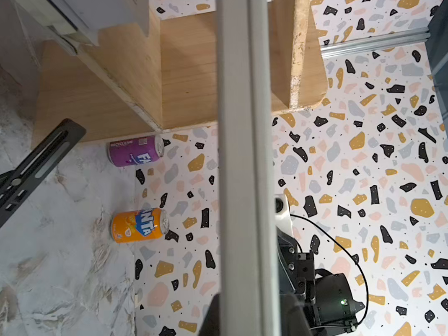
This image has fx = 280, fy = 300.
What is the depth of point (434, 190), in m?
0.818
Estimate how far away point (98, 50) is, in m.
0.282
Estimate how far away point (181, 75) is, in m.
0.455
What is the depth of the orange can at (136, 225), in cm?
58.9
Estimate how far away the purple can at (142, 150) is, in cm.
61.0
